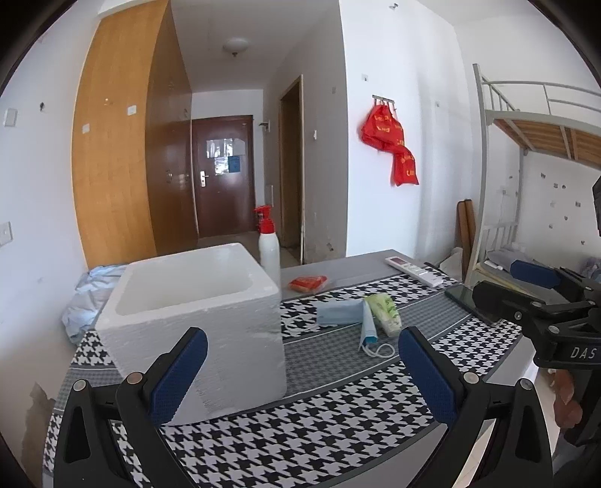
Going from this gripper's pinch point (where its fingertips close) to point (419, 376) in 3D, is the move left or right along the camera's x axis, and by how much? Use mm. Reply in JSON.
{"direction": "right", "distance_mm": 50}

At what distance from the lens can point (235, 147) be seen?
335.2 cm

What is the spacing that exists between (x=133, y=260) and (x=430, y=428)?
1.614 metres

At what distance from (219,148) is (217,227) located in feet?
4.408

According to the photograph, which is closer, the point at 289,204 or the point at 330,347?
the point at 330,347

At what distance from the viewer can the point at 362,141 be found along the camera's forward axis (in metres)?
1.351

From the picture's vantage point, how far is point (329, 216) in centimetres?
177.3

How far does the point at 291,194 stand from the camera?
2825 millimetres

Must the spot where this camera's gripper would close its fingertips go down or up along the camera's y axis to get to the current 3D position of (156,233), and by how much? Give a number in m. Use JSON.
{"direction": "up", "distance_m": 0.219}

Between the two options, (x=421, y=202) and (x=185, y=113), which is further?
(x=185, y=113)

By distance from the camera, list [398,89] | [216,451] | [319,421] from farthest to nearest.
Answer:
[398,89], [319,421], [216,451]

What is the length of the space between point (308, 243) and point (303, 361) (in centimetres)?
196.9

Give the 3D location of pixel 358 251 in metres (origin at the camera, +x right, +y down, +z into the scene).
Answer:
(0.408, -0.070, 1.642)

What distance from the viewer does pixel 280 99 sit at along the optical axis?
2381mm

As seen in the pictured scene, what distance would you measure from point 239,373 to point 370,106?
1676 millimetres

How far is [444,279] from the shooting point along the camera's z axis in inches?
21.53

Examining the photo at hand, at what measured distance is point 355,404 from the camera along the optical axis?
0.246 m

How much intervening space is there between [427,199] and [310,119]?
1228 millimetres

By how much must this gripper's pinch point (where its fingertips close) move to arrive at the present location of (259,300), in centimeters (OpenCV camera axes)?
(-3.7, -0.1, 6.5)

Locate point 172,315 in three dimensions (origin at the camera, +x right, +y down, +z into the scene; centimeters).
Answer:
(-10.4, 4.3, 16.3)

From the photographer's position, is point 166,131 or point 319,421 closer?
point 319,421

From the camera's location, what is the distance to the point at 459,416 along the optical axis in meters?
0.046

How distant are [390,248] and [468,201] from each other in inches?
46.36

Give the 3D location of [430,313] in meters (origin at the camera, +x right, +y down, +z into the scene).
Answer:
(0.264, 0.107, 0.416)

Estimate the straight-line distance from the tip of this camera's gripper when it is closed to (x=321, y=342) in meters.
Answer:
0.255

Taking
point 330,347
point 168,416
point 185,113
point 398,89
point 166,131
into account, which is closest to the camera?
point 168,416

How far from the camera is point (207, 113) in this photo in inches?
116.96
